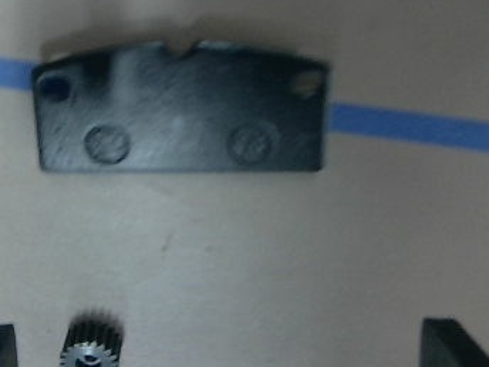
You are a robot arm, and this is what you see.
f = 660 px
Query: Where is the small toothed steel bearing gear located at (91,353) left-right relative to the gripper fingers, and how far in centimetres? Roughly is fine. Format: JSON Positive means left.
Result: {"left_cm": 4}
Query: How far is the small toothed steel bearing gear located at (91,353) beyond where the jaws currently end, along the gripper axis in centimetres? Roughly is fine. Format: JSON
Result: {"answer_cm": 7}
